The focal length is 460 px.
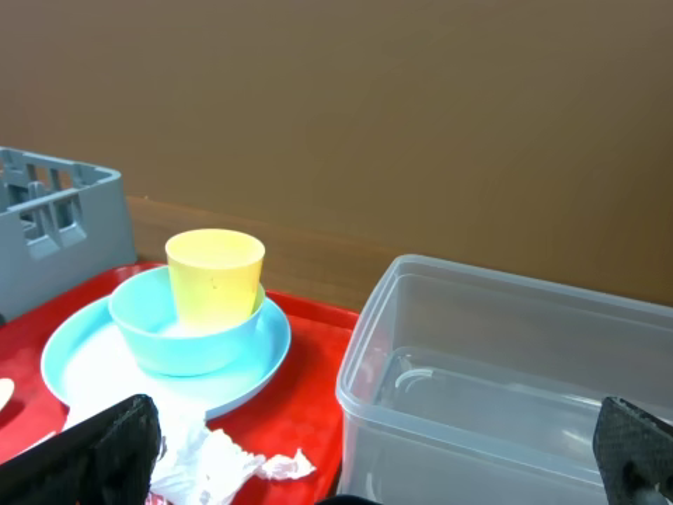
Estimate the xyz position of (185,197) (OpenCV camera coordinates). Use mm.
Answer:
(-224, -83, 706)

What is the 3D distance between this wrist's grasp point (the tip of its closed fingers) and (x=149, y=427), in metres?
0.046

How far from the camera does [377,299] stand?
0.310 m

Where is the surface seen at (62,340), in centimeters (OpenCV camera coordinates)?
(-21.3, 6.9, 37.5)

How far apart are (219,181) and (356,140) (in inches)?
8.59

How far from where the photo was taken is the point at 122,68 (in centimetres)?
65.2

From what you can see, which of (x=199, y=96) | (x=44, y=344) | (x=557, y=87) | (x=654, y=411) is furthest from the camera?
(x=199, y=96)

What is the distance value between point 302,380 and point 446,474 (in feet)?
0.560

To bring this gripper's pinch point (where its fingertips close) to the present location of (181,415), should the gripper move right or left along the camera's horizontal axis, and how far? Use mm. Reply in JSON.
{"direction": "left", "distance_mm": 109}

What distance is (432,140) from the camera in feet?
1.835

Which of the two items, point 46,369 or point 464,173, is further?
point 464,173

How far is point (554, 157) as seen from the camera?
522 mm

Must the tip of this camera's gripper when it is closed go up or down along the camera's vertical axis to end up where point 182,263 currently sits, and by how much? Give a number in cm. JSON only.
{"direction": "up", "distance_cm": 2.7}

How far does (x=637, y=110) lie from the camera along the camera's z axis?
18.75 inches

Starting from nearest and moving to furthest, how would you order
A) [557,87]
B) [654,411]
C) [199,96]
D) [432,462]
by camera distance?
1. [432,462]
2. [654,411]
3. [557,87]
4. [199,96]

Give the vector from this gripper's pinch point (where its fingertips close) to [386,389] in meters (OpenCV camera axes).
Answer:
(0.032, 0.075, 0.266)

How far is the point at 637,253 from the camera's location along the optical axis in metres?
0.535

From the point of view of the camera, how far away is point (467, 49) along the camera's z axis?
19.95 inches

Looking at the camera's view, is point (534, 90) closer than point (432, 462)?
No

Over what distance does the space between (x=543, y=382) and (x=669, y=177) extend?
315 millimetres

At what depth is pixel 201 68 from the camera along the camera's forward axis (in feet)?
2.022

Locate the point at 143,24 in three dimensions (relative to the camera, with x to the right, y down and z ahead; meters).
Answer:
(-0.251, -0.299, 0.616)

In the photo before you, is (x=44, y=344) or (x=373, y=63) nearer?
(x=44, y=344)

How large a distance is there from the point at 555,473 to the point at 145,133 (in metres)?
0.673

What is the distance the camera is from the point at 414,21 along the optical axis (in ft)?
1.681

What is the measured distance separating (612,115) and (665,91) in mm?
56

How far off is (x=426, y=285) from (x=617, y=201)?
12.63 inches
